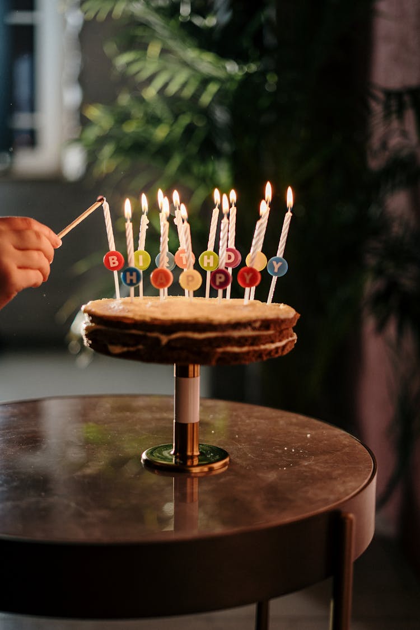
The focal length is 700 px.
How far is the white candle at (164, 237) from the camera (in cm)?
100.6
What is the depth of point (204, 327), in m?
0.90
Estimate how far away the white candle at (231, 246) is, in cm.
110.6
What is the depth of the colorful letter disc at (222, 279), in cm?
97.9
